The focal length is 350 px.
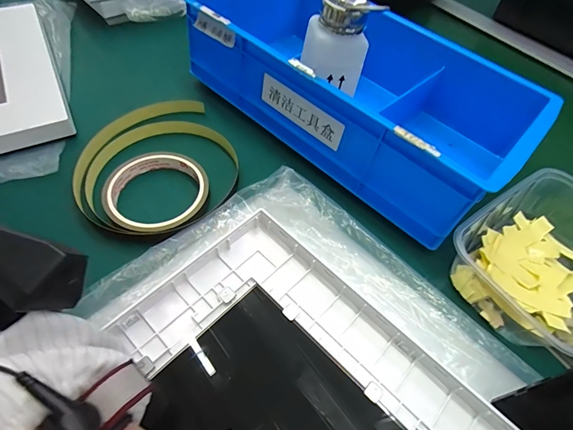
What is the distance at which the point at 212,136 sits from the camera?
370 millimetres

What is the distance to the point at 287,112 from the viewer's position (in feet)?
1.122

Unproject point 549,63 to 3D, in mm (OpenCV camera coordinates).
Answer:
(450, -259, 596)

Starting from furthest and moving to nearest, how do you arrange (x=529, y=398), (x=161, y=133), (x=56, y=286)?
(x=161, y=133) → (x=529, y=398) → (x=56, y=286)

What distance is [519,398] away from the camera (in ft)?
0.704

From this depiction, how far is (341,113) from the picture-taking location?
296 mm

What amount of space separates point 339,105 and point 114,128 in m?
0.225

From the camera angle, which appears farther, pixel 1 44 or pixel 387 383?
pixel 1 44

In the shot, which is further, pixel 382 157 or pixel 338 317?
pixel 382 157

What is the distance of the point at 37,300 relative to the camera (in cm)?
15.7

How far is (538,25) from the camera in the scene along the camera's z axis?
58.4 centimetres

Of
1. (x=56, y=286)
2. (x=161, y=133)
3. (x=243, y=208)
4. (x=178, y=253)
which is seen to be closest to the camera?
(x=56, y=286)

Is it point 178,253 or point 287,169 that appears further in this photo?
point 287,169

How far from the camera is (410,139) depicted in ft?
0.858

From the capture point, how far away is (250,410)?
3.047 feet

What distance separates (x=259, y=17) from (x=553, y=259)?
0.431m

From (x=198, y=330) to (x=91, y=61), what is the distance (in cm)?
39.1

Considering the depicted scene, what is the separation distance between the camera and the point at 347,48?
0.299 m

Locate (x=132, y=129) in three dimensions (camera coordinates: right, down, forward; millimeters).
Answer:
(-159, -89, 359)

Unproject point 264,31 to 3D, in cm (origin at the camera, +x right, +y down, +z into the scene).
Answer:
(-3.1, -25.8, 49.0)

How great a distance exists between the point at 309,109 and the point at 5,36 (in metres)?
0.418

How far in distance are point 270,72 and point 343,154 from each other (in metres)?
0.104

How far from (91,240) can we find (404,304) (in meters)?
0.275
